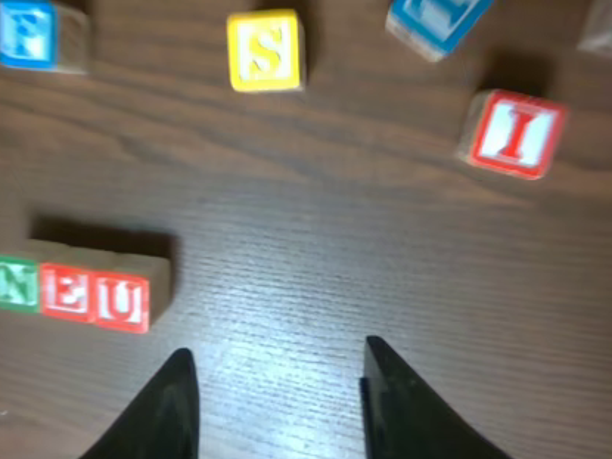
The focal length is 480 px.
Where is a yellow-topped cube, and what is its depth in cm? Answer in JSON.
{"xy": [264, 33], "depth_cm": 20.2}
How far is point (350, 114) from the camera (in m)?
0.231
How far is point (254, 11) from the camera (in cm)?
23.0
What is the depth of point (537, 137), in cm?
19.0
